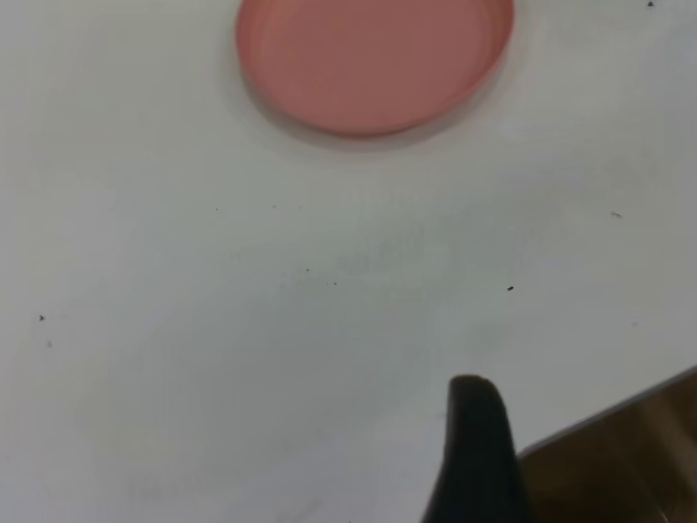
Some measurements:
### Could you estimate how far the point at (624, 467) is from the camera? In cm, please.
approximately 114.0 cm

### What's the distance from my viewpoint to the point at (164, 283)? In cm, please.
approximately 48.7 cm

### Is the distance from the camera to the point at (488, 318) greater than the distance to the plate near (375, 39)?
no

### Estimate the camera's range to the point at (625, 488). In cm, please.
approximately 113.0 cm

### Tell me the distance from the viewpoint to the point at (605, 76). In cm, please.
approximately 52.3 cm

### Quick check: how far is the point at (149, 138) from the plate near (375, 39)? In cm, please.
approximately 17.8 cm

